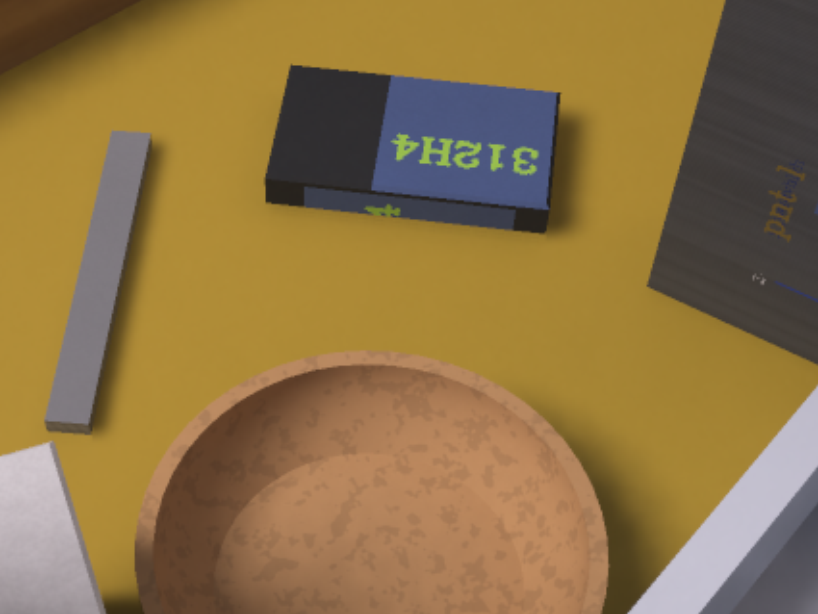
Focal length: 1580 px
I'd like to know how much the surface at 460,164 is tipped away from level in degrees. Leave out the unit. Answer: 0
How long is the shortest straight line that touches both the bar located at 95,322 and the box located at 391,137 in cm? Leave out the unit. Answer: 2.5
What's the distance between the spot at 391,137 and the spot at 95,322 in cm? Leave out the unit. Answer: 7.0
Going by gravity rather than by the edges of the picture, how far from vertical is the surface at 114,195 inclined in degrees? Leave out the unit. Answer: 90
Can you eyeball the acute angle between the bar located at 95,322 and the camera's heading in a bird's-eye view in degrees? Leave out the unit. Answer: 0
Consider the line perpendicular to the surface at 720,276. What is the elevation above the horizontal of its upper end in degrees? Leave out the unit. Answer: 0
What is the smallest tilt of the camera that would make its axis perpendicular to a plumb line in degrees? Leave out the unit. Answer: 52
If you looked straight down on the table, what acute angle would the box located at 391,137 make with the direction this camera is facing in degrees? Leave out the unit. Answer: 87
